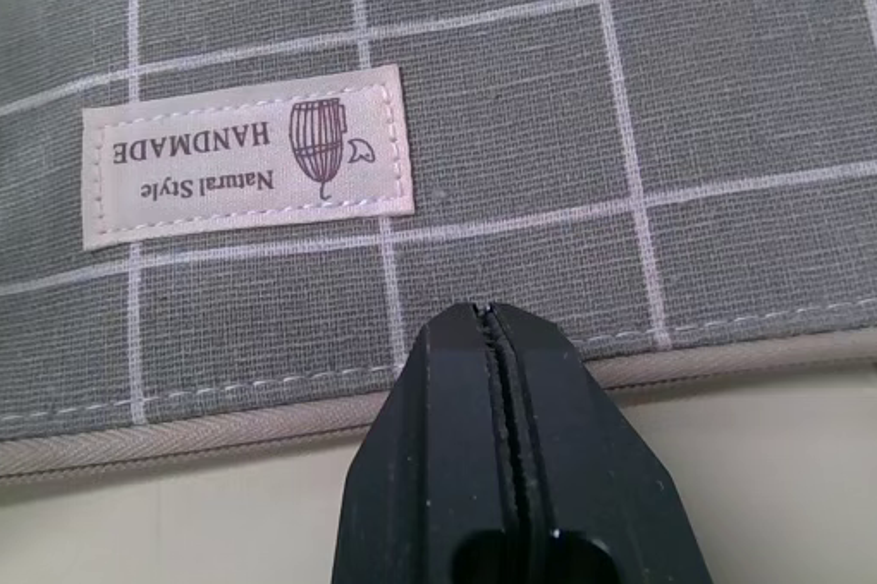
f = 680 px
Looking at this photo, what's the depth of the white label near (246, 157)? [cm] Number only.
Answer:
11.0
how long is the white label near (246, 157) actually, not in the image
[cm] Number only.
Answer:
5.6
